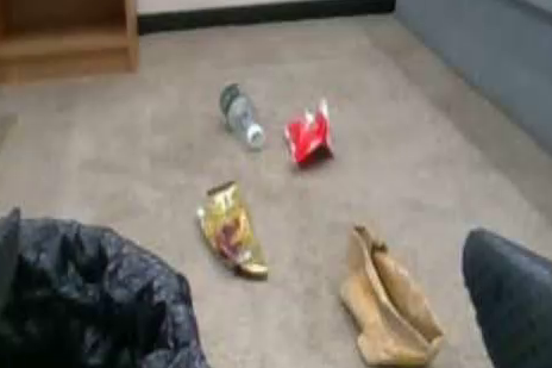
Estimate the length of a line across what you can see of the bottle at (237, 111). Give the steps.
Physical size ~ 13.6 cm
Edge pixels: (228, 86), (253, 149)
Size in pixels = sqrt((253 - 228)**2 + (149 - 86)**2) = 68 px
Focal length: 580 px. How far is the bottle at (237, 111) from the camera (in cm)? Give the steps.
Distance = focal length * physical size / size in pixels = 580 * 13.6 / 68 = 116.0 cm
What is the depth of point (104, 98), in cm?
144.3
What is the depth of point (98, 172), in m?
1.131
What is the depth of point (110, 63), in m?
1.585
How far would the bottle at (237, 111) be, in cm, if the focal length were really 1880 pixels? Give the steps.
Distance = focal length * physical size / size in pixels = 1880 * 13.6 / 68 = 376.0 cm
